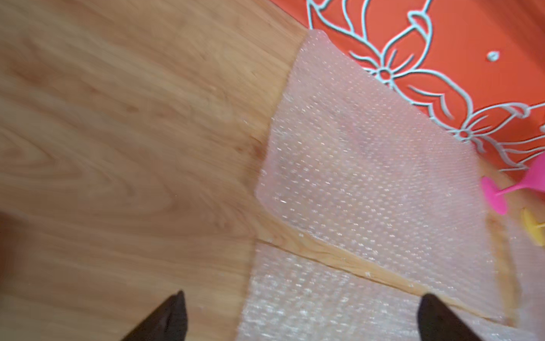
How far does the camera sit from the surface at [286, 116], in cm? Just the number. 31.1
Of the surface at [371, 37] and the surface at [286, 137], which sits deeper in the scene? surface at [371, 37]
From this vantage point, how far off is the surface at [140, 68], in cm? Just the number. 25.7
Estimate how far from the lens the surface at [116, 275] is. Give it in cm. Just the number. 18.7
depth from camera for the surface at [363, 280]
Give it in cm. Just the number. 26.2
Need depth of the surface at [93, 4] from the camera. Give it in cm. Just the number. 26.5
